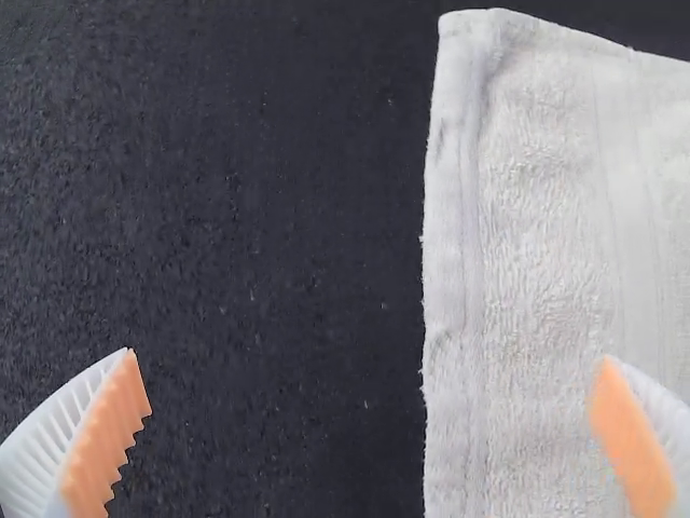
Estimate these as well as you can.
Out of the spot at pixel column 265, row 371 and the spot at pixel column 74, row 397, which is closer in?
spot at pixel column 74, row 397

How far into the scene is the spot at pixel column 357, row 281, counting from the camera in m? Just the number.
0.186

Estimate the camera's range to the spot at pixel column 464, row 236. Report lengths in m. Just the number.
0.190

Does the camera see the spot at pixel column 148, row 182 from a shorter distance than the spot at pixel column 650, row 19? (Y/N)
Y

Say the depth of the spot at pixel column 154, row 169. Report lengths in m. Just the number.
0.193

